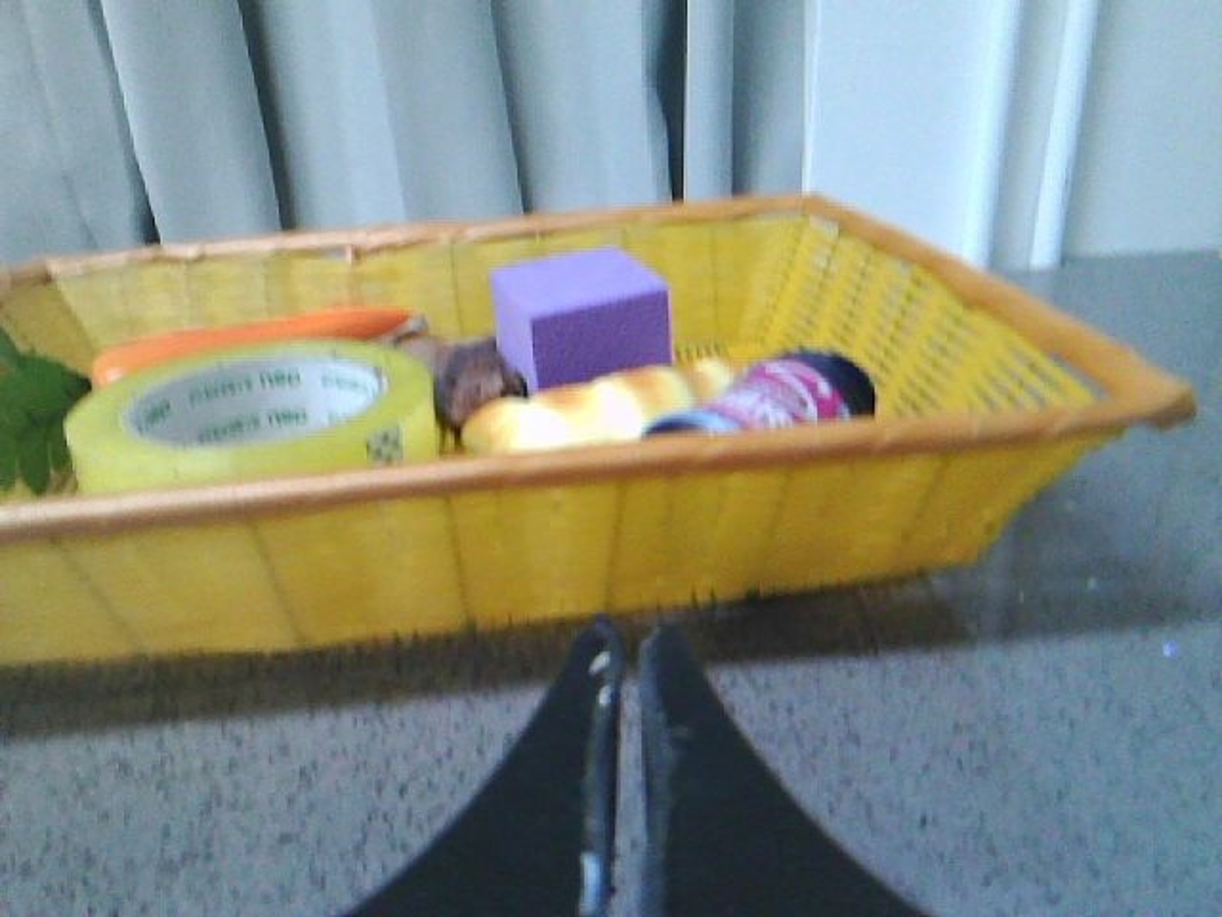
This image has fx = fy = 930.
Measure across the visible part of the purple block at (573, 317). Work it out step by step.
Real span ≈ 7.6 cm
Opposite edges: (497, 333), (669, 297)
Apparent span = √((669 − 497)² + (333 − 297)²) = 176 px
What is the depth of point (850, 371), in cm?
30.9
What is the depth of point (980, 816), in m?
0.210
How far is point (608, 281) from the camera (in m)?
0.379
